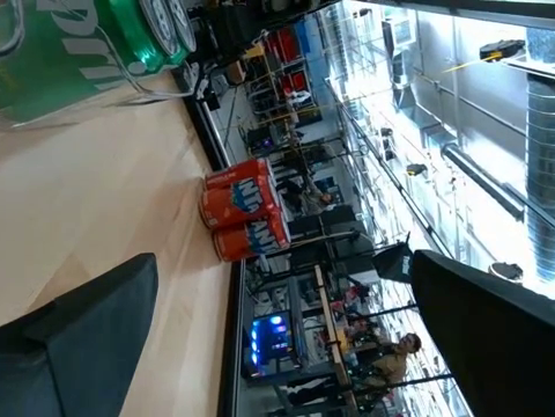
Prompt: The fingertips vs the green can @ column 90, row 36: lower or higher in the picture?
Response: lower

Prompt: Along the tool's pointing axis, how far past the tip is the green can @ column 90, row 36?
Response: 0.147 m

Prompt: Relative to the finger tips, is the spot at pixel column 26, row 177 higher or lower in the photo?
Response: higher

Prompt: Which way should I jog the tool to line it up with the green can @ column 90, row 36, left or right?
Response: left

